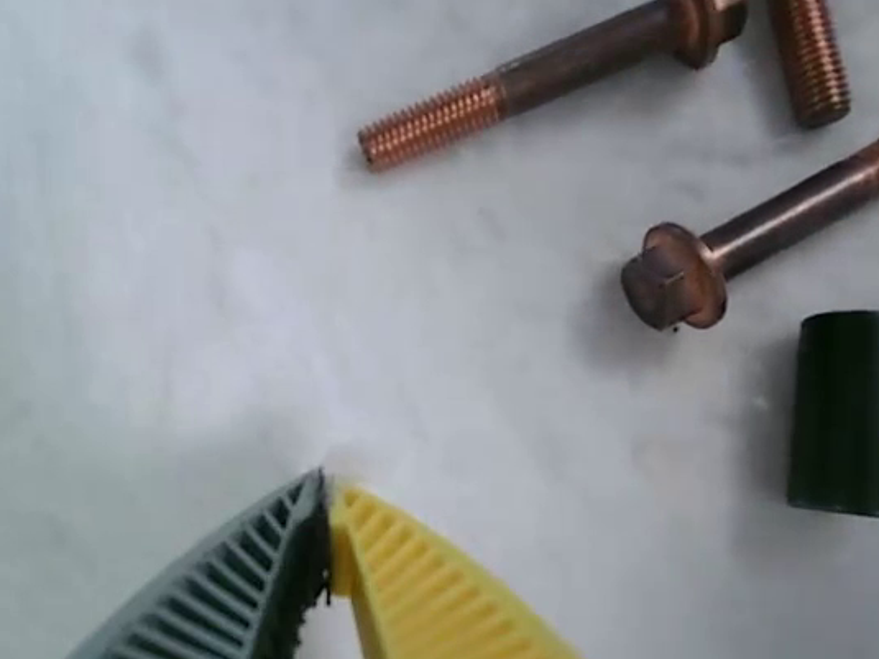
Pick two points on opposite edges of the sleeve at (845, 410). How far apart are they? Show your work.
Physical size ≈ 3.3 cm
Edges: (845, 311), (845, 513)
Apparent size = 513 - 311 = 202 px
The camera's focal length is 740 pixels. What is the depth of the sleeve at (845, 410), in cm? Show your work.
Depth = focal length × physical size / apparent size = 740 × 3.3 / 202 = 12.1 cm
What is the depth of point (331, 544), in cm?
11.8
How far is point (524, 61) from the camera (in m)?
0.136
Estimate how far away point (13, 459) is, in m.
0.139
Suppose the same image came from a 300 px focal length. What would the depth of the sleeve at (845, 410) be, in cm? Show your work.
Depth = focal length × physical size / apparent size = 300 × 3.3 / 202 = 4.9 cm
